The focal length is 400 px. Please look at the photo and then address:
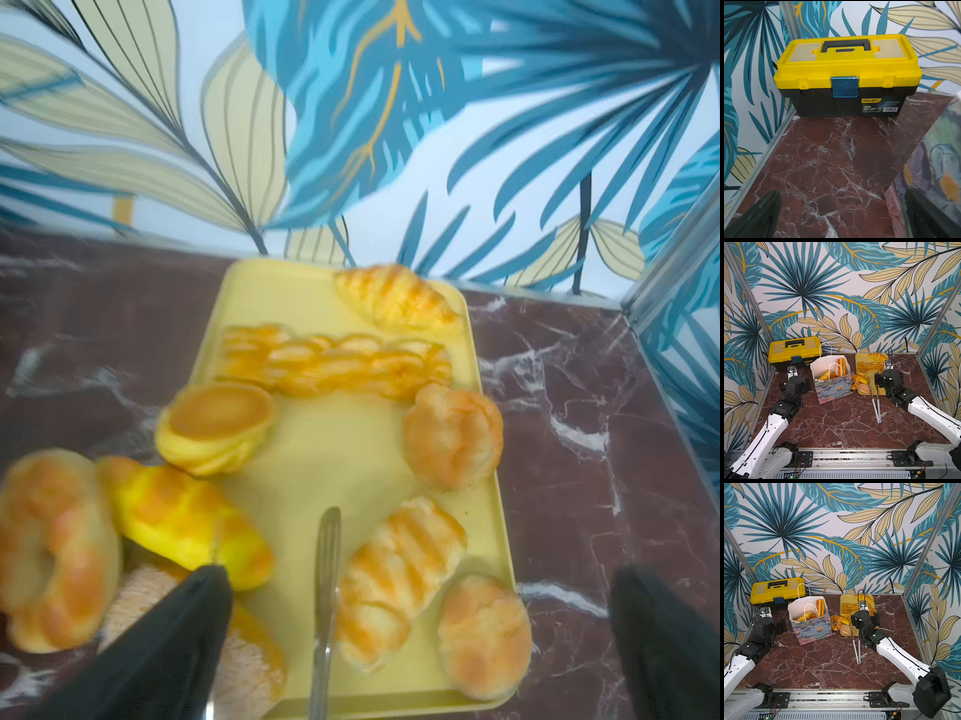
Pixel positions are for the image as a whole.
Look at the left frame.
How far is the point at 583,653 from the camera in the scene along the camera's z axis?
0.284 meters

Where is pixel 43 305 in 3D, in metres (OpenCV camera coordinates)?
(-0.293, -0.049, 0.431)

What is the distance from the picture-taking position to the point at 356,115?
411 mm

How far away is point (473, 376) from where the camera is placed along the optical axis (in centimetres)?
41.7

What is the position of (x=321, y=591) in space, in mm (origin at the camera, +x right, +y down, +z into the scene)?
(-23, 144, 279)

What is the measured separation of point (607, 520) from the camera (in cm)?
34.5

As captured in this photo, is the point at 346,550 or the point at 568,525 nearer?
the point at 346,550

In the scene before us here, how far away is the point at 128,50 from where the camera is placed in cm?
38.8

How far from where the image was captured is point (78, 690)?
6.8 cm

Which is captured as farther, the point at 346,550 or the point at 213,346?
the point at 213,346

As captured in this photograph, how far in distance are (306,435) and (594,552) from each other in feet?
0.884

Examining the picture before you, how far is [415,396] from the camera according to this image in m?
0.361

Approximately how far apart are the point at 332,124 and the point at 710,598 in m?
0.542

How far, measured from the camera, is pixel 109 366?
397mm

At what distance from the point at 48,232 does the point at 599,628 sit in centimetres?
64.3

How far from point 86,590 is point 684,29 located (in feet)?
1.978

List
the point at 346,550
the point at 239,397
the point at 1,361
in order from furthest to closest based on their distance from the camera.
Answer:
the point at 1,361 > the point at 239,397 > the point at 346,550
